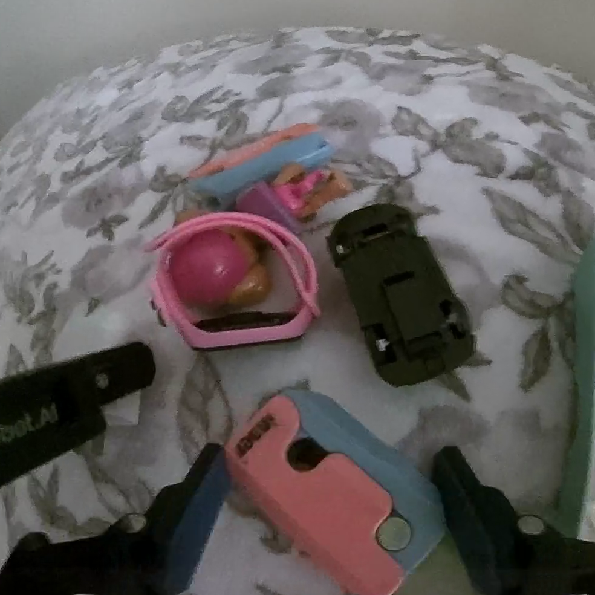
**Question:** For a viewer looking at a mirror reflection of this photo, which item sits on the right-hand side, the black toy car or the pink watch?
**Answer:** the pink watch

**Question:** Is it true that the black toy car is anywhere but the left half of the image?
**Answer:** yes

